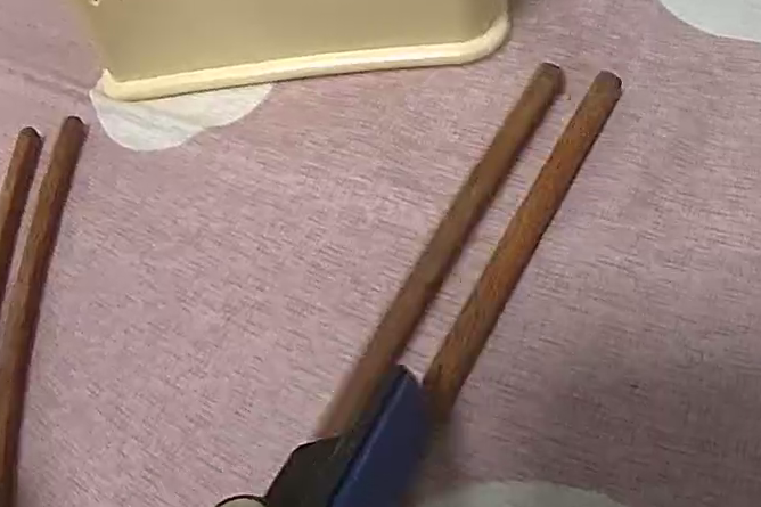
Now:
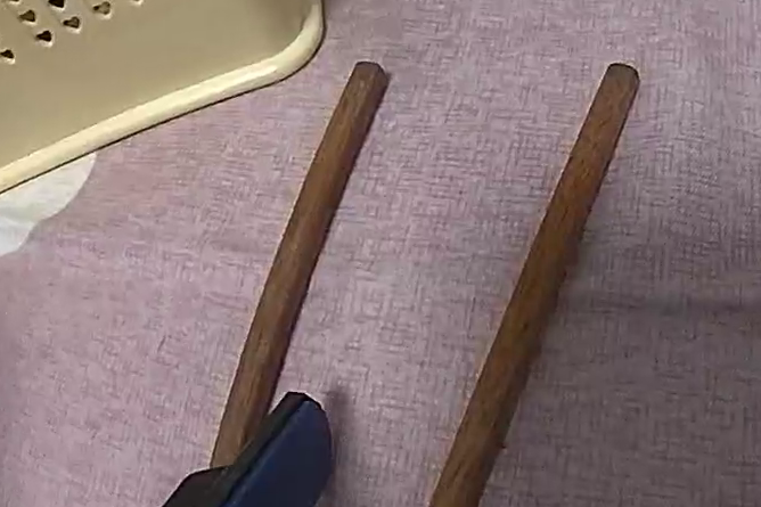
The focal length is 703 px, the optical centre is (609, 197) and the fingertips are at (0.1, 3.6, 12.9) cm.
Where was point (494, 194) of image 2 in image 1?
[648, 186]
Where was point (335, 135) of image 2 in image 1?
[520, 114]
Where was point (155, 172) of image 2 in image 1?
[335, 111]
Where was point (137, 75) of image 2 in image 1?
[333, 26]
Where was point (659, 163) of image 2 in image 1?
out of view
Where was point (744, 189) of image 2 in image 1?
out of view
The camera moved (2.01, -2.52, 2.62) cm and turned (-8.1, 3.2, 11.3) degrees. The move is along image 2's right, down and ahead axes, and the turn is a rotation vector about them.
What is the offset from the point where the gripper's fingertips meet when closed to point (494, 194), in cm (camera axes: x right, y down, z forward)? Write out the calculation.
In image 1: (648, 186)
Lens distortion: small
With the camera's turn undone = (648, 186) rotated by (8.1, -3.2, -11.3) degrees = (596, 83)
Disparity in y = 83 - 194 = -111 px
Pixels from centre = 83 - 197 = -114 px
Depth = (focal length · move down - pixels from centre · move ahead) / disparity = (703 · (-2.52) - (-114) · 2.62) / (-111) = (-1771.56 - (-298.68)) / (-111) = -1472.88 / (-111) = 13.3 cm
Right of the camera = (x - centre x) · depth / focal length = (494 - 609) · 13.3 / 703 = -2.2 cm
Down from the camera = (y - centre y) · depth / focal length = (194 - 197) · 13.3 / 703 = -0.1 cm
Offset = (right, down, depth) - fingertips = (-2.2, -0.1, 13.3) - (0.1, 3.6, 12.9) = (-2.3, -3.7, 0.4) cm
Between the fingers? no
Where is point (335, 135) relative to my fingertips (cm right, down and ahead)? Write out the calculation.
In image 1: (520, 114)
Lens distortion: too large to triangulate
Depth by eye ≈ 14.0 cm
Right of the camera ≈ -5.8 cm
Down from the camera ≈ -1.3 cm
Offset = (right, down, depth) - fingertips = (-5.8, -1.3, 14.0) - (0.1, 3.6, 12.9) = (-5.9, -4.9, 1.1) cm
Between the fingers? no
